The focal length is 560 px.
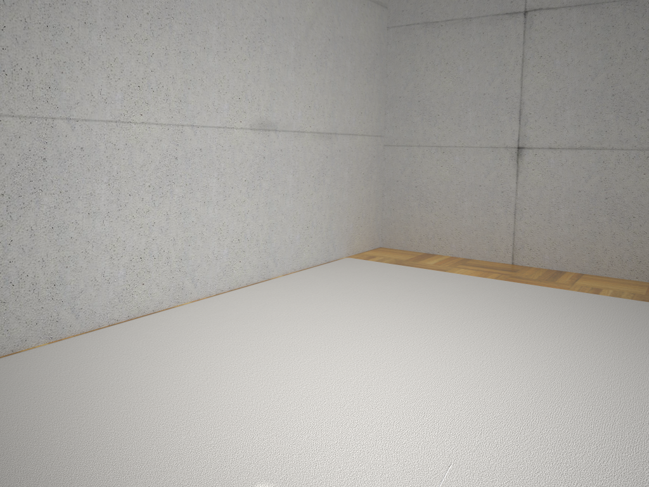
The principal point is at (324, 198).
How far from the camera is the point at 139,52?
333 centimetres

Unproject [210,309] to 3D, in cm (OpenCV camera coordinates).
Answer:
(-74, 72, 363)

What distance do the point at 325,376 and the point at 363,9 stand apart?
3875 millimetres

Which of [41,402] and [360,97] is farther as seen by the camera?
[360,97]

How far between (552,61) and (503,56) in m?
0.44

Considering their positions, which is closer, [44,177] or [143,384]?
[143,384]

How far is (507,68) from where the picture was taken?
5.16 metres

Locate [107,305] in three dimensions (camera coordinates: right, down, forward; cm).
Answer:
(-127, 63, 327)

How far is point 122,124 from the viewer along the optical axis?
3.27 meters

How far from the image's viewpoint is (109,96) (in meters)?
3.18

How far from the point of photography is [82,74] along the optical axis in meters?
3.04

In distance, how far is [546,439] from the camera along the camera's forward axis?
2079 mm

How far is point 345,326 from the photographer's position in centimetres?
334

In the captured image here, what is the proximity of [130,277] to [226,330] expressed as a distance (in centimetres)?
68

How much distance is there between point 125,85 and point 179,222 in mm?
929

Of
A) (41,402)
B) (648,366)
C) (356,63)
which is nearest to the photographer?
(41,402)

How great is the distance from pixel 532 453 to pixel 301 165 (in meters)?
3.15

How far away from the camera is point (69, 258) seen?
304 cm

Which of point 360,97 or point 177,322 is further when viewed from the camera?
point 360,97

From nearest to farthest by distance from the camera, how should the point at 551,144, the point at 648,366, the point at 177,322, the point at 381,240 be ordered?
1. the point at 648,366
2. the point at 177,322
3. the point at 551,144
4. the point at 381,240

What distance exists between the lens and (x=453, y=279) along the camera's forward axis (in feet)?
15.1

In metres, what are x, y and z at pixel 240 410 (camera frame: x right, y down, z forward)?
(-0.34, 0.85, 2.26)

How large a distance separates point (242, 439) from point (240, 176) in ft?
7.74
